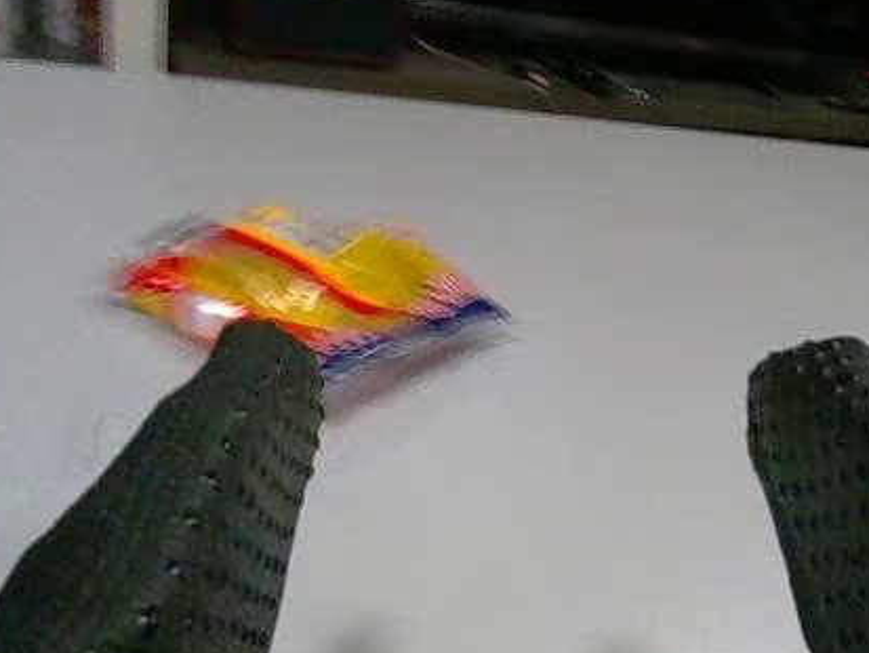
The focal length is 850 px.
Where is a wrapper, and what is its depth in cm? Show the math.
Location: (312, 283)
Edges: (131, 260), (468, 322)
Size in pixels = sqrt((468 - 131)^2 + (322 - 260)^2) = 343 px
Real size: about 12.9 cm
Depth = focal length * real size / size in pixels = 850 * 12.9 / 343 = 32.0 cm
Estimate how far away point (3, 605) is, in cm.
6.0
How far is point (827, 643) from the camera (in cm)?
8.4
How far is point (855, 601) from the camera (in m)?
0.08
